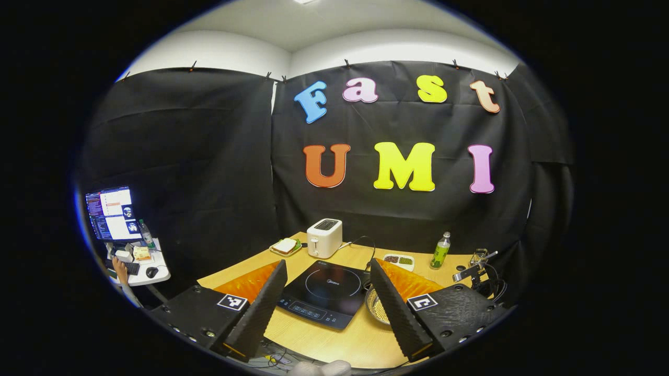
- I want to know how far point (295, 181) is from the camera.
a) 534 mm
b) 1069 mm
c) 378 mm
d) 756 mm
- b)
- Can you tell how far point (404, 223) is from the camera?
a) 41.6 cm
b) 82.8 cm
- b)
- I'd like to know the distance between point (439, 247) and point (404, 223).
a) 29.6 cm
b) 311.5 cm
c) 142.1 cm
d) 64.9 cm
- a)
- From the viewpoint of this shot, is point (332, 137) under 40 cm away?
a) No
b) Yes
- a)
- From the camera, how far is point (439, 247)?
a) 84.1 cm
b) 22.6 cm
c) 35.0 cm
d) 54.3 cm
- d)
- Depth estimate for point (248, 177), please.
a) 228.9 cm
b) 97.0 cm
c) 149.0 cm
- b)
